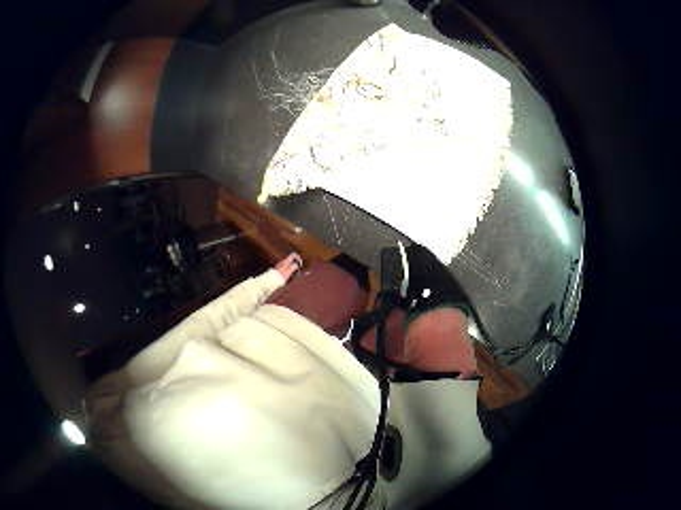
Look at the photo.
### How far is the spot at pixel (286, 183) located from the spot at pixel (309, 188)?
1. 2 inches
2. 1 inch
1

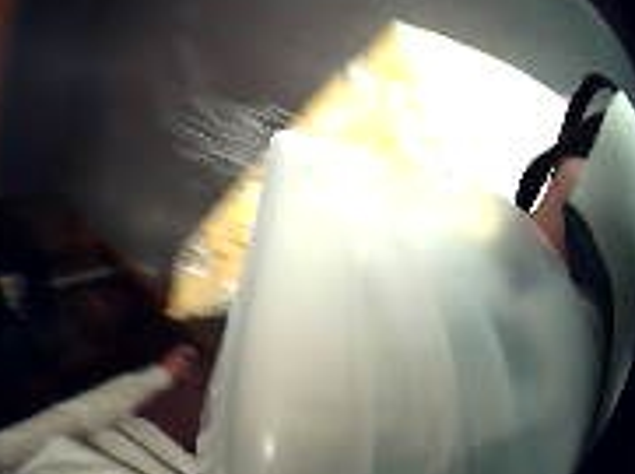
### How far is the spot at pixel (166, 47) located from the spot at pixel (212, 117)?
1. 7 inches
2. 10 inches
1

